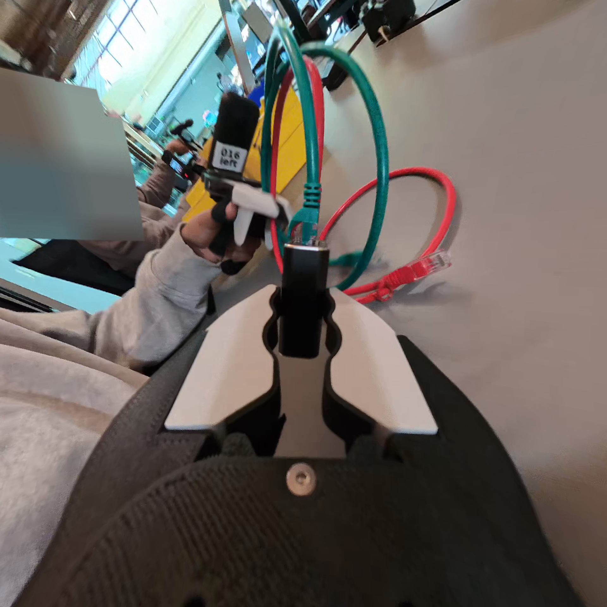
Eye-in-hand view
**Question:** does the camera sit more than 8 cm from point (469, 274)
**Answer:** Yes

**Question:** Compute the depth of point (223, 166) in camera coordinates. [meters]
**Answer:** 0.327 m

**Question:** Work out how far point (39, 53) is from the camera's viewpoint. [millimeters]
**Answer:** 3897 mm

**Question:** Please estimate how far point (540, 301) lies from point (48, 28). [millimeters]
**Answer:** 6815 mm

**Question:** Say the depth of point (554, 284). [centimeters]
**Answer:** 12.7 cm

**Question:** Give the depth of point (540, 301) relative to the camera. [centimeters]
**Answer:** 12.7 cm

